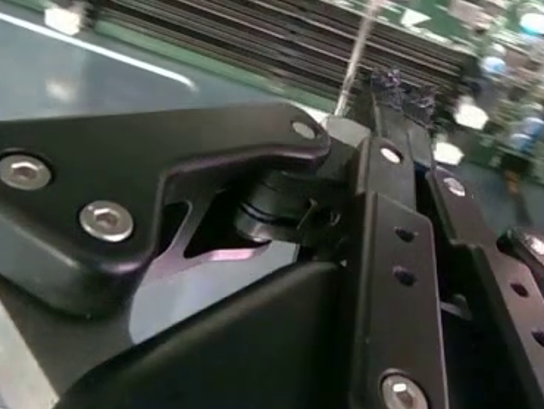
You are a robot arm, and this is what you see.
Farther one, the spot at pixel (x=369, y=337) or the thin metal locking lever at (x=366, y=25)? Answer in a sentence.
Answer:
Between the spot at pixel (x=369, y=337) and the thin metal locking lever at (x=366, y=25), the more distant from the lens is the thin metal locking lever at (x=366, y=25).
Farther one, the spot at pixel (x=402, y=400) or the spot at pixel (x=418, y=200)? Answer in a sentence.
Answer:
Between the spot at pixel (x=402, y=400) and the spot at pixel (x=418, y=200), the more distant from the lens is the spot at pixel (x=418, y=200).
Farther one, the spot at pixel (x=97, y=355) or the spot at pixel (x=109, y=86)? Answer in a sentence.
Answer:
Between the spot at pixel (x=97, y=355) and the spot at pixel (x=109, y=86), the more distant from the lens is the spot at pixel (x=109, y=86).
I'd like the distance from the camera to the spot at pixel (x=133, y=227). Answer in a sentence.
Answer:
Along the camera's viewing axis, the spot at pixel (x=133, y=227) is 7.6 centimetres out.
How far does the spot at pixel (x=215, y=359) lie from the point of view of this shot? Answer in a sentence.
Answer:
Measured from the camera, the spot at pixel (x=215, y=359) is 6.8 centimetres away.
